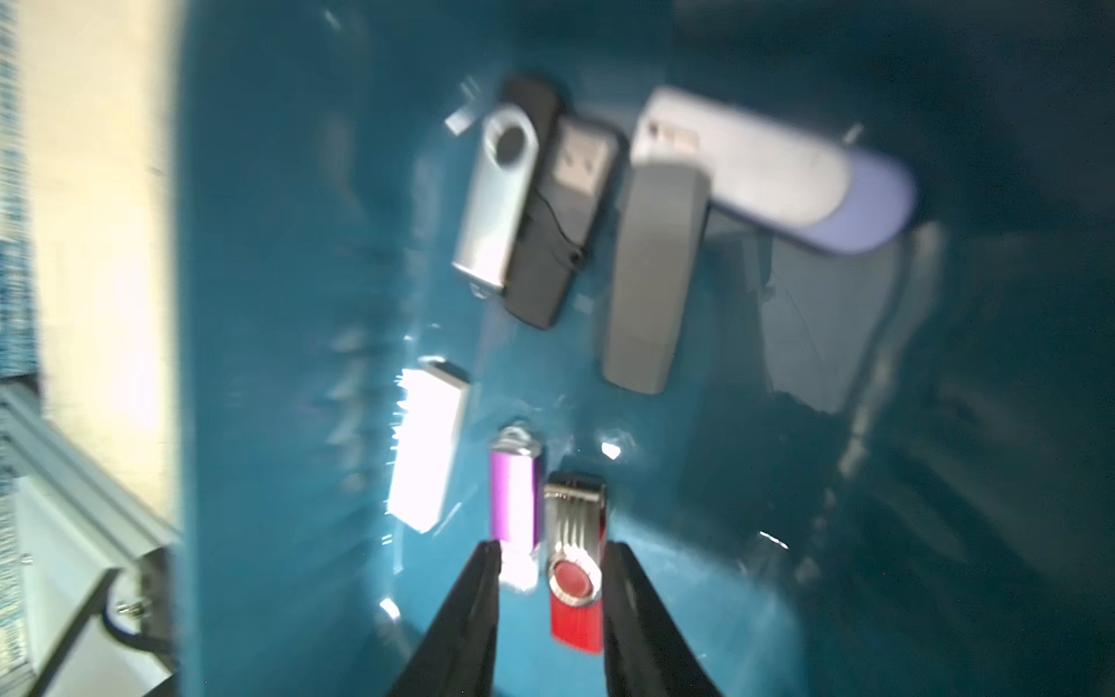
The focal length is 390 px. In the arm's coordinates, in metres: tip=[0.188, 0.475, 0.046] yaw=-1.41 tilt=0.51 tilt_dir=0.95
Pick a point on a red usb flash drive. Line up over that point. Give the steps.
Red usb flash drive: pixel (576, 579)
Where the gripper would land: (584, 516)
Offset right in the picture ≈ -0.001 m
Offset up in the picture ≈ -0.020 m
Picture right, in the arm's axes = (cos(yaw), sin(yaw)) = (cos(-1.41), sin(-1.41)) = (0.160, -0.987)
Picture up, in the arm's axes = (-sin(yaw), cos(yaw)) = (0.987, 0.160)
Move = offset right × picture right + offset up × picture up = -0.001 × (0.160, -0.987) + (-0.020) × (0.987, 0.160) = (-0.020, -0.002) m
Target = tip + move = (0.188, 0.475) + (-0.020, -0.002) = (0.168, 0.473) m
Length of the move = √((-0.020)² + (-0.002)²) = 0.02010 m
Lined up already (within 0.02 m)? 0.02010 ≥ 0.02, so no
